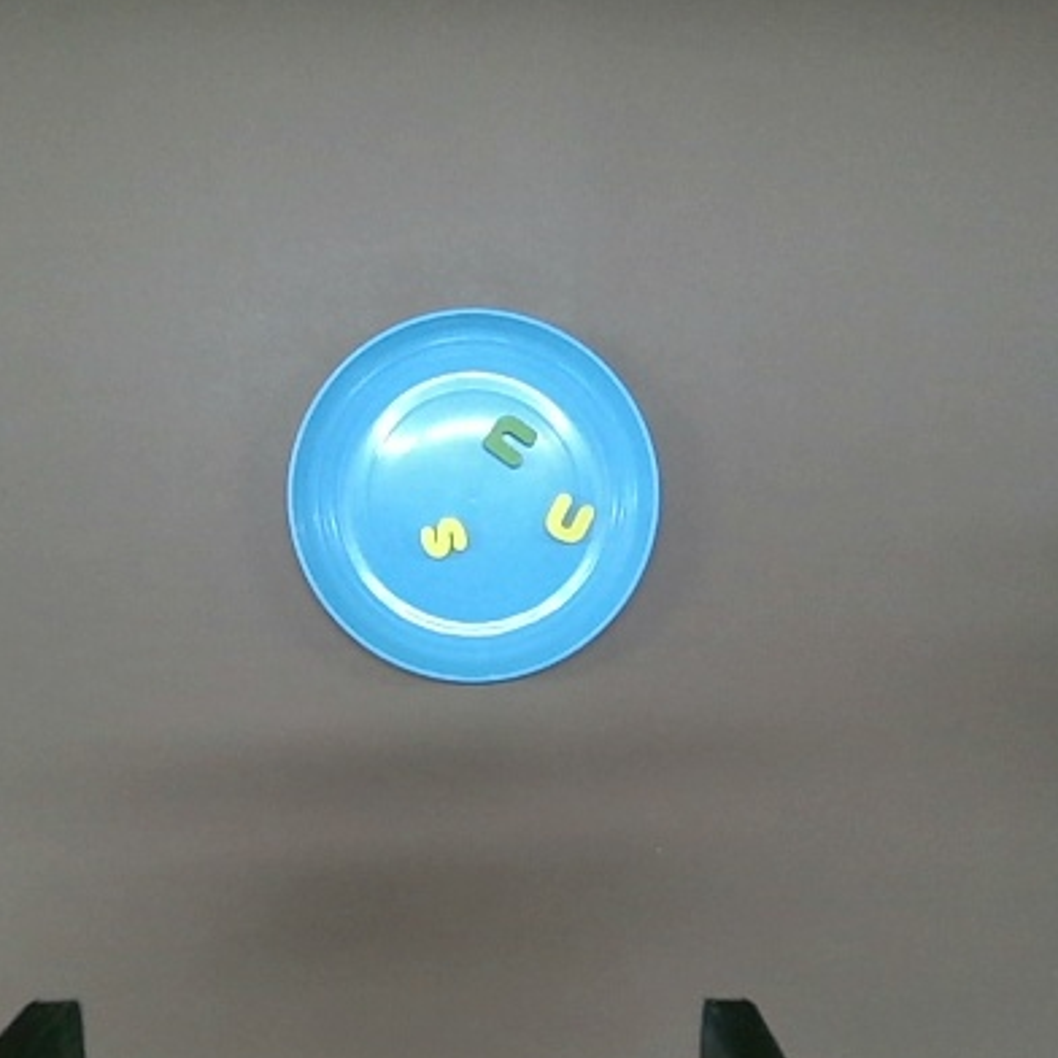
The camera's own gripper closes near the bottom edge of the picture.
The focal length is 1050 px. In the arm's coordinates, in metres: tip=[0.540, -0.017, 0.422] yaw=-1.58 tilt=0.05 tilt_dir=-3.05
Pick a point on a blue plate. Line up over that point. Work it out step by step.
Blue plate: pixel (473, 465)
Going straight down, the gripper lands at: (439, 634)
Offset right in the image ≈ 0.020 m
Offset up in the image ≈ 0.092 m
Image right, in the arm's axes = (cos(yaw), sin(yaw)) = (cos(-1.58), sin(-1.58)) = (-0.009, -1.000)
Image up, in the arm's axes = (-sin(yaw), cos(yaw)) = (1.000, -0.009)
Move = offset right × image right + offset up × image up = 0.020 × (-0.009, -1.000) + 0.092 × (1.000, -0.009) = (0.092, -0.021) m
Goal = tip + move = (0.540, -0.017) + (0.092, -0.021) = (0.632, -0.038) m
Length of the move = √(0.092² + (-0.021)²) = 0.094 m
Lined up to begin with (within 0.02 m)? 0.094 ≥ 0.02, so no
